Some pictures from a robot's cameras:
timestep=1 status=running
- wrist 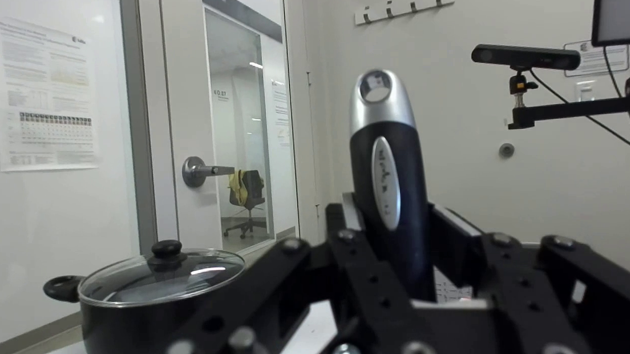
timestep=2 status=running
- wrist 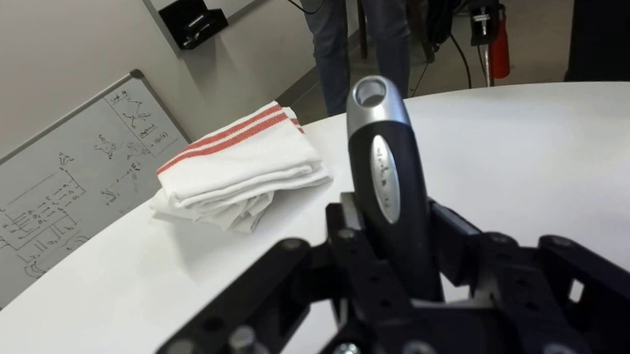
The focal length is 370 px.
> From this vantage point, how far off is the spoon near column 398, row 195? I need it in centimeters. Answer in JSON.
{"answer_cm": 14.5}
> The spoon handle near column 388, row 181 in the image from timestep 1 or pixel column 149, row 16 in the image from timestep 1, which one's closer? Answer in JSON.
{"answer": "spoon handle near column 388, row 181 in the image from timestep 1"}
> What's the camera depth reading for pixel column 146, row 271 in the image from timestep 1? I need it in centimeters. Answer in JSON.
{"answer_cm": 60.7}
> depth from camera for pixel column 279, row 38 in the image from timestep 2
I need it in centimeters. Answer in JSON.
{"answer_cm": 194.4}
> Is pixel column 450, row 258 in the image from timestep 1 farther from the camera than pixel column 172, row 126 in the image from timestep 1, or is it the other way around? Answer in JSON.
{"answer": "pixel column 172, row 126 in the image from timestep 1"}
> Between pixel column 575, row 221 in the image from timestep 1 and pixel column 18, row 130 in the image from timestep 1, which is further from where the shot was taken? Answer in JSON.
{"answer": "pixel column 18, row 130 in the image from timestep 1"}
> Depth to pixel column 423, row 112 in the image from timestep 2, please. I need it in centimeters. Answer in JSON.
{"answer_cm": 38.4}
